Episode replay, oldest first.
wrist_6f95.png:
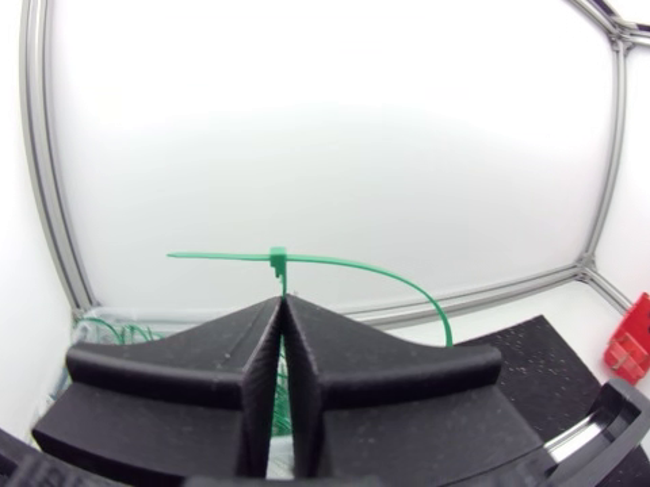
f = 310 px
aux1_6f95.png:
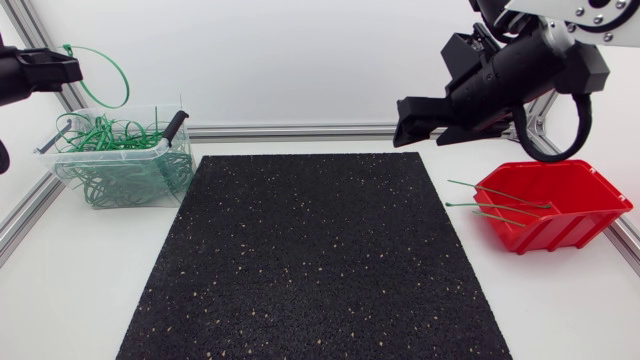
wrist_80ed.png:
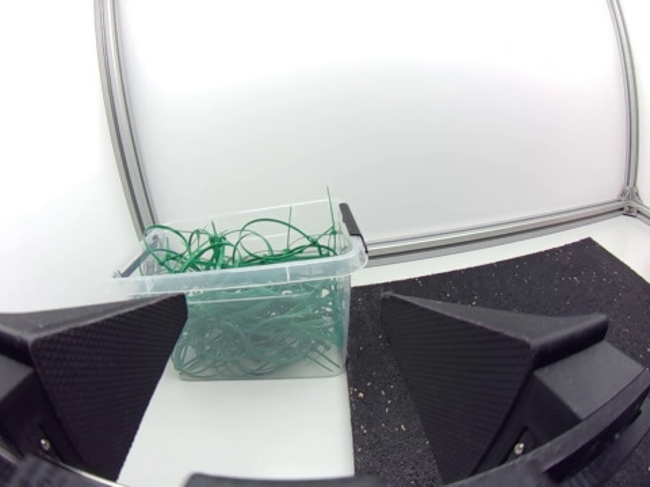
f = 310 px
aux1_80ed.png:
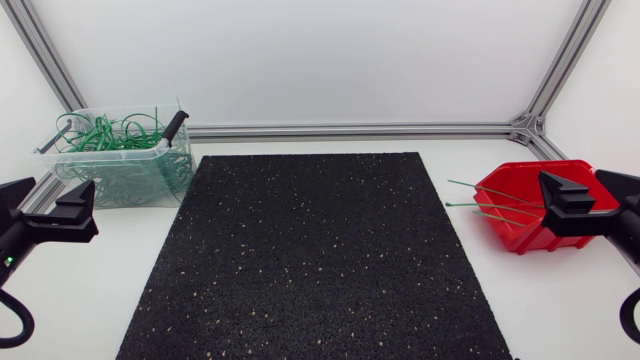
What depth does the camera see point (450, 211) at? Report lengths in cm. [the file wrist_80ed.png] 61.3cm
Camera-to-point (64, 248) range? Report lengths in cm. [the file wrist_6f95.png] 36.5cm
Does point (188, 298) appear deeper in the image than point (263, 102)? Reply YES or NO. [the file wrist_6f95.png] YES
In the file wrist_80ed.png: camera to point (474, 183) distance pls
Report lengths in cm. 59.0cm
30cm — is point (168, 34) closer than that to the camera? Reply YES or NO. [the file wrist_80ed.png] NO
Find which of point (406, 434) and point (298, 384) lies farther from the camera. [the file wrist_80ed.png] Point (298, 384)
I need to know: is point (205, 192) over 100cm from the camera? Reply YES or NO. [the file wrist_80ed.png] NO
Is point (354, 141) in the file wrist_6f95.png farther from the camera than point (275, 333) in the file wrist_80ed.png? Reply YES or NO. YES
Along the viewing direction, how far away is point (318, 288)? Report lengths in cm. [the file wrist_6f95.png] 56.0cm
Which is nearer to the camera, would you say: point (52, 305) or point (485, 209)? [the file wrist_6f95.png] Point (52, 305)
